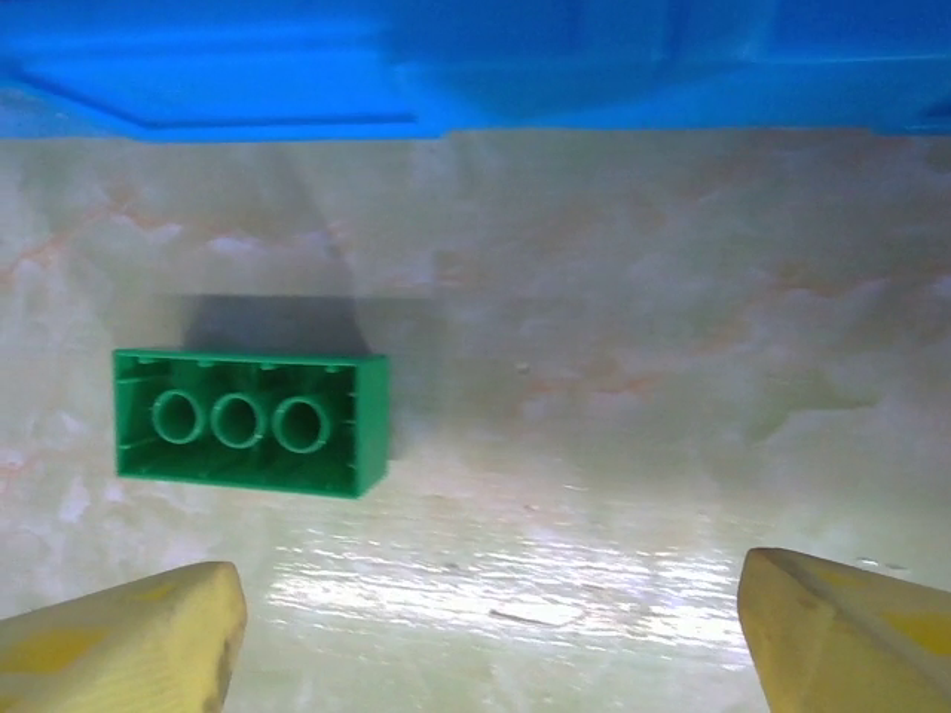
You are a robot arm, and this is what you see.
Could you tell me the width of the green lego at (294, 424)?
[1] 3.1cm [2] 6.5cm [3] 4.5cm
1
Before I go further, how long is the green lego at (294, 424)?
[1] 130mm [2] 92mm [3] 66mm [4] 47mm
3
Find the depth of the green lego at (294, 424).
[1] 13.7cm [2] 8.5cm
1
